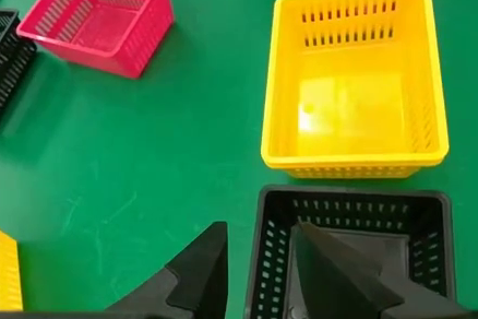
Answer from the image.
### Does the pink basket at [98, 21] lie on the left-hand or right-hand side of the gripper?
left

### How much should the hand move up or down, in its own frame, to line up with the pink basket at [98, 21], in metres?
up by 0.09

